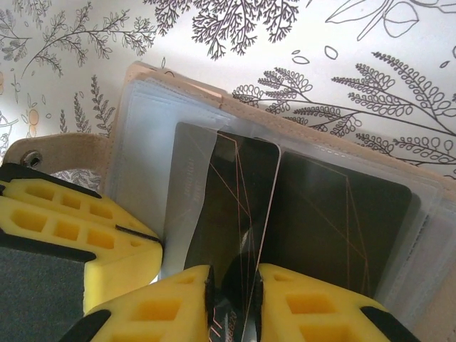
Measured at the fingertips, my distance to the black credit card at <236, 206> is 2.4 centimetres.
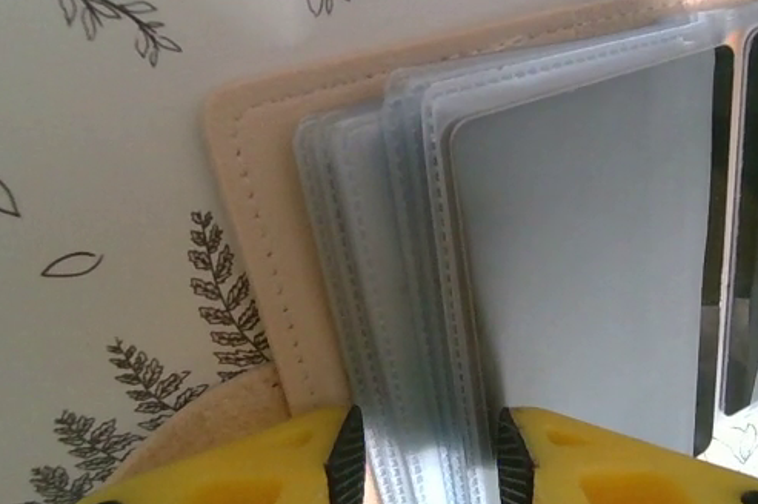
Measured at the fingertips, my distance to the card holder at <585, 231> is 4.0 centimetres.
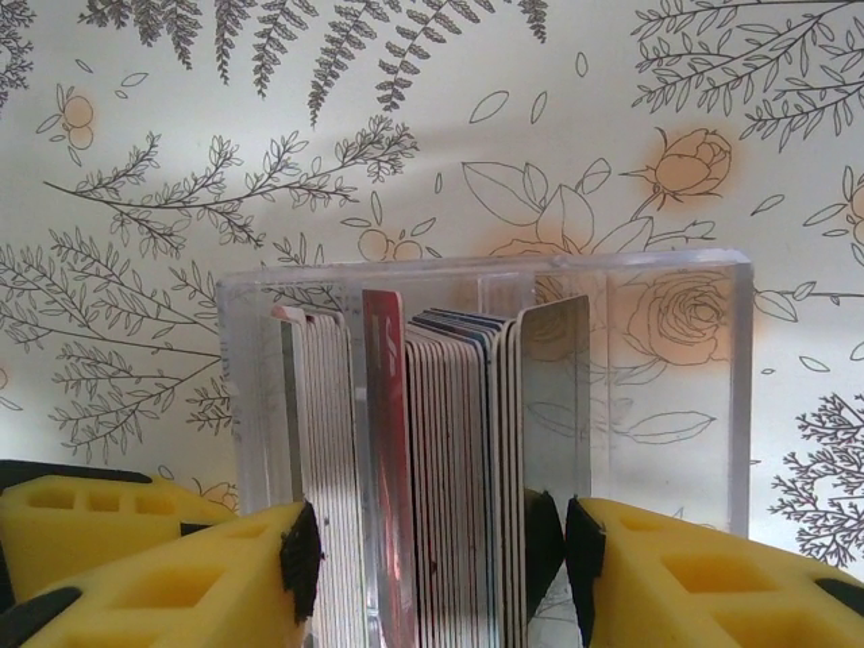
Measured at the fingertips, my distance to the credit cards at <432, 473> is 1.1 centimetres.
